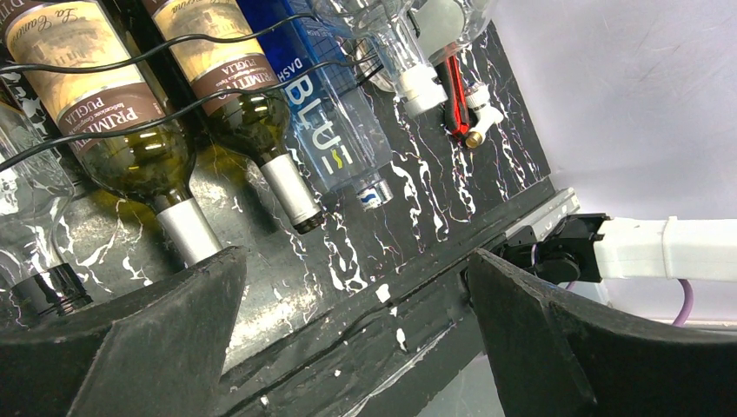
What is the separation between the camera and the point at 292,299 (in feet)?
1.200

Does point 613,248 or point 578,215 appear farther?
point 578,215

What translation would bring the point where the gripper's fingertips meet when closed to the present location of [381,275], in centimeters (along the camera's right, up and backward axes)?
(2.6, -5.6, -28.6)

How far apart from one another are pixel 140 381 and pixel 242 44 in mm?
279

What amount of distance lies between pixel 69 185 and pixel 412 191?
35.7 centimetres

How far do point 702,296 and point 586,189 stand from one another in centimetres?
25.8

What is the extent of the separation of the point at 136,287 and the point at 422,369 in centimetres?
31.5

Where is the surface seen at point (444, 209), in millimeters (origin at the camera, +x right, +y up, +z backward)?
(114, 3, -520)

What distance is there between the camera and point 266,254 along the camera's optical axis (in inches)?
14.16

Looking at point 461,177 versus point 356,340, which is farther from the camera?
point 461,177

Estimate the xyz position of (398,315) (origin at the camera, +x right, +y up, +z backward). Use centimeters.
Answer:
(4.3, -12.2, -44.2)

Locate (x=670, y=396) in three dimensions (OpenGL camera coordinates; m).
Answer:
(0.046, -0.028, -0.055)

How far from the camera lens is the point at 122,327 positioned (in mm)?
74

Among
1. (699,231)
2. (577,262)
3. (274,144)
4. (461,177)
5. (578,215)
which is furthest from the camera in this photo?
(461,177)

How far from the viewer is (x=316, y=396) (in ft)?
1.192

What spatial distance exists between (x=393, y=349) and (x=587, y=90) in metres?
0.565

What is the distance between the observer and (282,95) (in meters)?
0.322

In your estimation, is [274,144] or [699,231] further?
[699,231]

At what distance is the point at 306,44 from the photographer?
1.095 ft

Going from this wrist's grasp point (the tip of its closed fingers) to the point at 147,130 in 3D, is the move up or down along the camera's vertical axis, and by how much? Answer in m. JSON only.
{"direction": "up", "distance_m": 0.071}

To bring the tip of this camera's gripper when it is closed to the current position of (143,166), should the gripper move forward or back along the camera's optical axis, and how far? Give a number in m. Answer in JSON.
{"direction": "forward", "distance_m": 0.101}

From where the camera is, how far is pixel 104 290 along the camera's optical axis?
0.920 feet

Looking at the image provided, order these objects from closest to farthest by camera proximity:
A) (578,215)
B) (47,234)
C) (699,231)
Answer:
(47,234)
(699,231)
(578,215)

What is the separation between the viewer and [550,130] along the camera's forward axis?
723 mm

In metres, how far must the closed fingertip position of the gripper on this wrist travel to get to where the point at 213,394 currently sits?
0.068

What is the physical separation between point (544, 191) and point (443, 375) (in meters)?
0.420

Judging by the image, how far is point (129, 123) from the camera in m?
0.235
